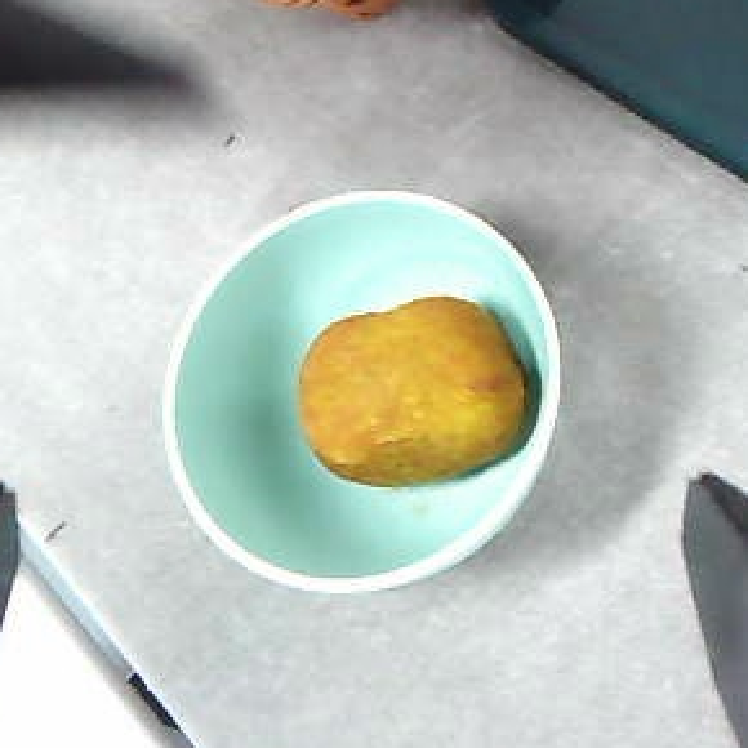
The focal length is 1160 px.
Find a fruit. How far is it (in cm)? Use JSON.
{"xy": [413, 388], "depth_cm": 34.1}
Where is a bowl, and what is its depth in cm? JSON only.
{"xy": [344, 254], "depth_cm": 38.3}
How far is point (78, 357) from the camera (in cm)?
43.7
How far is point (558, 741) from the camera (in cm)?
33.3
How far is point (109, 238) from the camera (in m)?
0.455
